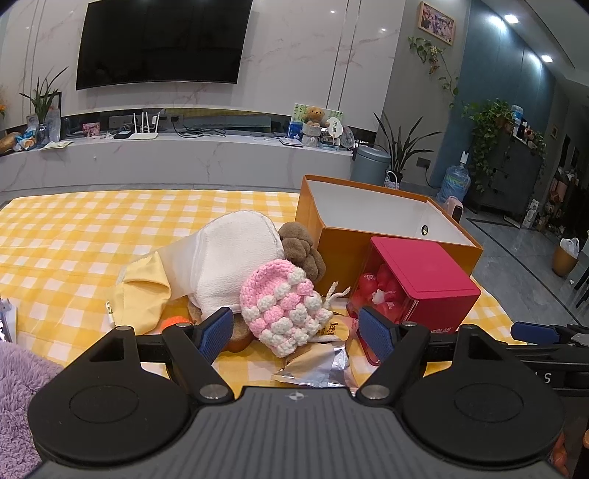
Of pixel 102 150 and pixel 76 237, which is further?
pixel 102 150

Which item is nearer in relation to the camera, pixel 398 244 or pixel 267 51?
pixel 398 244

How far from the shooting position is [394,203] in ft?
1.810

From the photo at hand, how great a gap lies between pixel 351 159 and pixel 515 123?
2.199 meters

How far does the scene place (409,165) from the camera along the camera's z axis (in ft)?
7.622

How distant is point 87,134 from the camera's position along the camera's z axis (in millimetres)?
1478

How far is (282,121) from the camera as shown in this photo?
1.887 meters

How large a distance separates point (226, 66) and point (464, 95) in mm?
2184

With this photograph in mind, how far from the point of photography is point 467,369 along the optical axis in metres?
0.061

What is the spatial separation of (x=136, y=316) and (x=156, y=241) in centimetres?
19.0

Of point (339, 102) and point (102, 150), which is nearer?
point (102, 150)

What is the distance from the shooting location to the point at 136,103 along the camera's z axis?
1497mm

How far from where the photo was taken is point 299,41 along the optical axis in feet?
5.068

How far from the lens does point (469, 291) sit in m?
0.273

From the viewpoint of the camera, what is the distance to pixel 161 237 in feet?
1.467

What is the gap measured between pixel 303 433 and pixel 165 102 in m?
2.065

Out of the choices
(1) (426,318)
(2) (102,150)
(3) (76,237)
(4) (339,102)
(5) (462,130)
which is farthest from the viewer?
(5) (462,130)

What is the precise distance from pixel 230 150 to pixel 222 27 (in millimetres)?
873

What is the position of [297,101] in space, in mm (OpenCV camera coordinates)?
(0, -1070, 1810)

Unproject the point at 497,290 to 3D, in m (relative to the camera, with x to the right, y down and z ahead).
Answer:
(1.159, 0.246, 1.264)

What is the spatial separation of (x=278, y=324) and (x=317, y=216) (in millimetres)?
163

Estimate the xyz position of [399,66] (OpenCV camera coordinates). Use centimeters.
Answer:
(84.3, -149.8, 178.3)

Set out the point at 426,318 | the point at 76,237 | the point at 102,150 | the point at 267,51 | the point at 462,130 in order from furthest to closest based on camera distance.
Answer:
the point at 462,130
the point at 267,51
the point at 102,150
the point at 76,237
the point at 426,318
